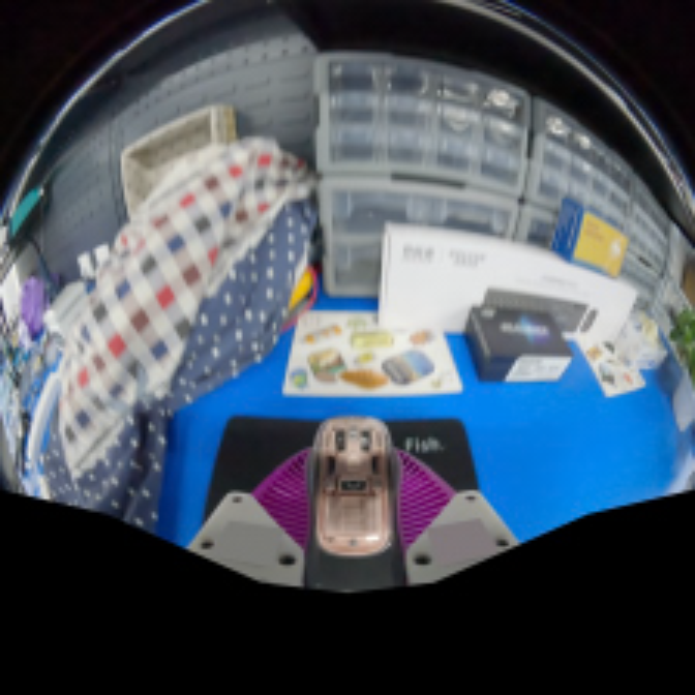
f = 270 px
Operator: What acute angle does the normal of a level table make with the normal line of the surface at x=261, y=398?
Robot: ~0°.
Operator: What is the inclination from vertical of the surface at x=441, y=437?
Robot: ~89°.
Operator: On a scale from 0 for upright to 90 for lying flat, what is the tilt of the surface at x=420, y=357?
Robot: ~90°.
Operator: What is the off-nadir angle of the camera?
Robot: ~46°.
